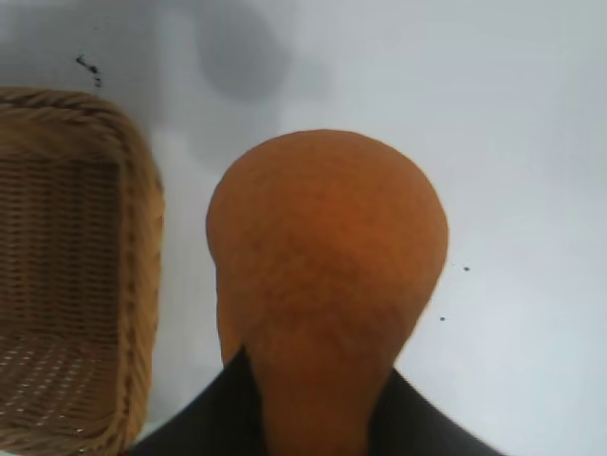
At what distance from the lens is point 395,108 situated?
0.295 meters

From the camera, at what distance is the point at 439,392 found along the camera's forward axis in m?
0.311

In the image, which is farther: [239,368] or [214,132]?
[214,132]

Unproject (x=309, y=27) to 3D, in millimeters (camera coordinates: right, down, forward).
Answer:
(1, -116, 294)

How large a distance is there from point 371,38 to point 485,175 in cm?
10.7

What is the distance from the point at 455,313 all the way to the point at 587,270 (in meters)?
0.083

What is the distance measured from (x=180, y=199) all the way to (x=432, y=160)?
0.161m

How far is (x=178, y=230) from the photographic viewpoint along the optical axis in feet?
1.029

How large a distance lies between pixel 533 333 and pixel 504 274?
0.041 meters

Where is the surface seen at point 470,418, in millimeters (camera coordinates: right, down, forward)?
(103, 127, 310)

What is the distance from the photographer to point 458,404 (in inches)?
12.20

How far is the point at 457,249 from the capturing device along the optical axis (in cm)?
30.6

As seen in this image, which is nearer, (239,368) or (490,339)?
(239,368)

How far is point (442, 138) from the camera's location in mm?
293

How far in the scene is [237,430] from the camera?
6.8 centimetres

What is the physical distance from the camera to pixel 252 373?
0.282 ft

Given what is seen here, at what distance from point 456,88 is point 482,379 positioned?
0.180 meters

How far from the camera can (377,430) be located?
69 millimetres

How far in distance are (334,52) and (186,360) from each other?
0.220 metres

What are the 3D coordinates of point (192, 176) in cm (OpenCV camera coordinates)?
(-7.5, -2.7, 31.2)

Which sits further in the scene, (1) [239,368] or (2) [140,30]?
(2) [140,30]
